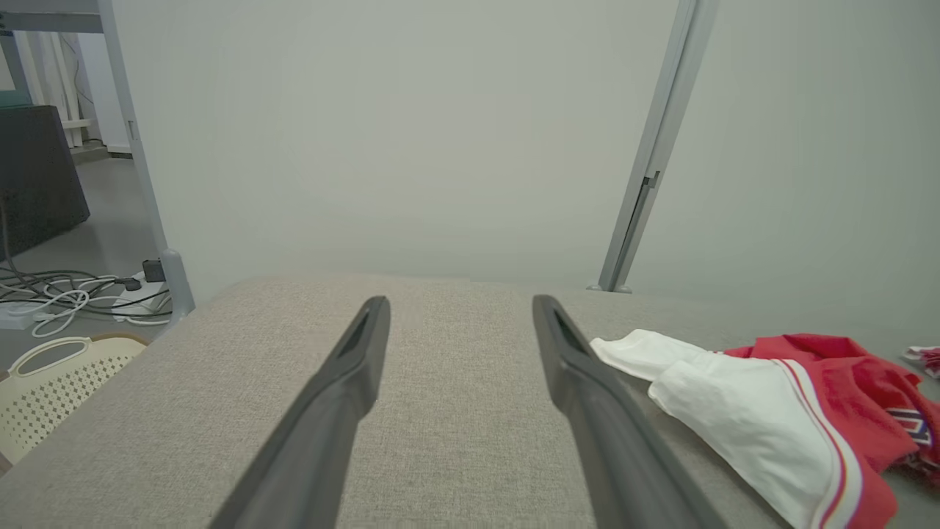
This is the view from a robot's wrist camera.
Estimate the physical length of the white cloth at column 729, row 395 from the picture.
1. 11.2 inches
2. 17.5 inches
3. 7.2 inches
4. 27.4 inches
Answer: 3. 7.2 inches
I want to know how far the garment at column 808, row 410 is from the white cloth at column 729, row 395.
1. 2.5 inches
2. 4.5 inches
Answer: 1. 2.5 inches
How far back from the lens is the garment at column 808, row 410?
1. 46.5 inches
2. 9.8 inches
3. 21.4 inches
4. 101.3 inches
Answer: 2. 9.8 inches
